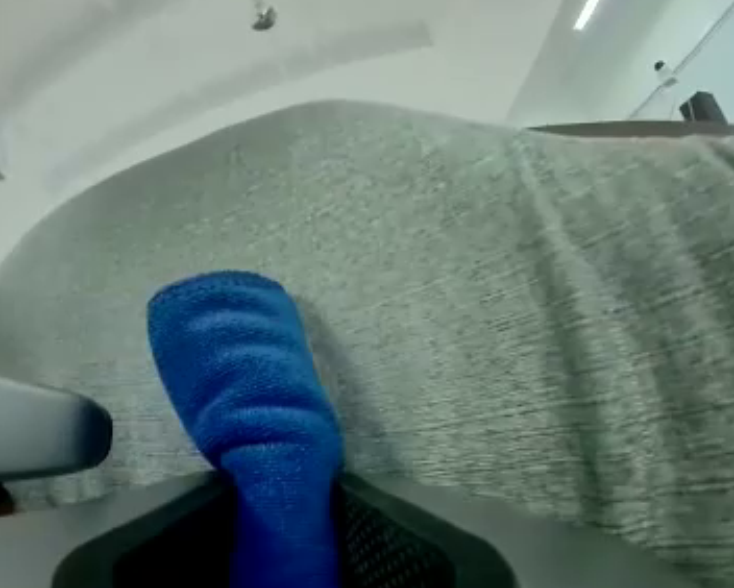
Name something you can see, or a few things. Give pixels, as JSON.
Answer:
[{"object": "blue cloth", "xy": [251, 393]}]

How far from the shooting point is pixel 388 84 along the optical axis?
11.817ft

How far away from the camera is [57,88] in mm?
1812

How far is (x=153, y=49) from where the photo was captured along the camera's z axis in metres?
2.08

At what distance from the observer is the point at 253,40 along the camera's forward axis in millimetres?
2503

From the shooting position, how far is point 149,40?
1.99 metres

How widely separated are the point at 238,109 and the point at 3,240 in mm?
4181

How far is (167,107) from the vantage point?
278.8 centimetres

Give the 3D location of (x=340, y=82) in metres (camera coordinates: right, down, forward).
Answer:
(-0.197, -2.491, 3.390)

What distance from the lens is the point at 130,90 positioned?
2354 mm

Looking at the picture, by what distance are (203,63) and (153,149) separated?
1391 mm

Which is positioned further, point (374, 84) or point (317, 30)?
point (374, 84)

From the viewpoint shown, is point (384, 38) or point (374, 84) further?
point (374, 84)

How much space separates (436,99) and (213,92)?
261.0cm

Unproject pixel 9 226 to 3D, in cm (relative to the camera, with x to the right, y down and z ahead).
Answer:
(-504.4, -114.5, 268.9)

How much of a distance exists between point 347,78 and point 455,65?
1221 millimetres

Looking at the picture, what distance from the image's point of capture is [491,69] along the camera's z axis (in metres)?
2.42
